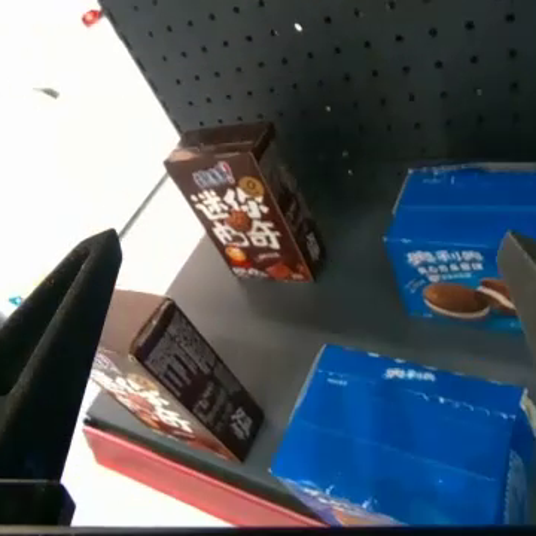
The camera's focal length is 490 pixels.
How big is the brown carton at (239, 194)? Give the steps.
True size ≈ 15.0 cm
Edge pixels: (211, 128), (275, 279)
Apparent size = sqrt((275 - 211)^2 + (279 - 128)^2) = 164 px
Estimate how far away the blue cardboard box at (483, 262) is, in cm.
34.5
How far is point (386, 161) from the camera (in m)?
0.45
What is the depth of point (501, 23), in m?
0.32
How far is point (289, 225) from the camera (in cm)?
40.5
